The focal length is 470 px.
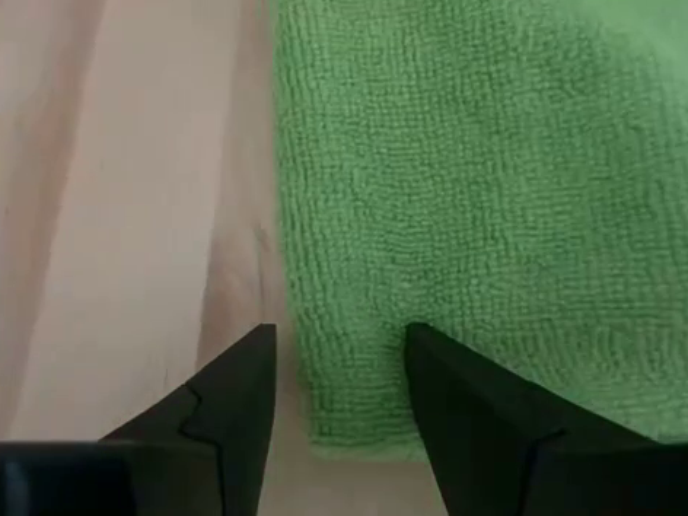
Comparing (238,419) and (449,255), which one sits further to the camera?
(449,255)

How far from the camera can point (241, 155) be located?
122 millimetres

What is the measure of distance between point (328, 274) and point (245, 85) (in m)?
0.057

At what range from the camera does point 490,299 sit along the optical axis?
0.115 meters

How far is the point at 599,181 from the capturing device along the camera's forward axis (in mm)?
119

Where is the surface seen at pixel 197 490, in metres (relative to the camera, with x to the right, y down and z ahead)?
(-0.015, 0.024, 0.047)

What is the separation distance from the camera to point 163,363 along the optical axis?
0.110 metres

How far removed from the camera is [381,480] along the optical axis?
0.108m

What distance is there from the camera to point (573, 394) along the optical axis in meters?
0.112

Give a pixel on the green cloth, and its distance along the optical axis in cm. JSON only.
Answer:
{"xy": [526, 185], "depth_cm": 12.0}

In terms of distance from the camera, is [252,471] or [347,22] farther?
[347,22]

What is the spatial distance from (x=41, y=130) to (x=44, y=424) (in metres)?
0.076

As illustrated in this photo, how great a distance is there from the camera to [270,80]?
126mm

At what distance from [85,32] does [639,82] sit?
0.145 meters

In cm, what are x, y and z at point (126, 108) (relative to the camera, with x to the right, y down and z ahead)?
(-5.9, -4.0, 12.3)

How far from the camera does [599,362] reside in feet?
0.370

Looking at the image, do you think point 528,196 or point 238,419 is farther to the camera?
point 528,196

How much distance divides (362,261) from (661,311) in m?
0.068
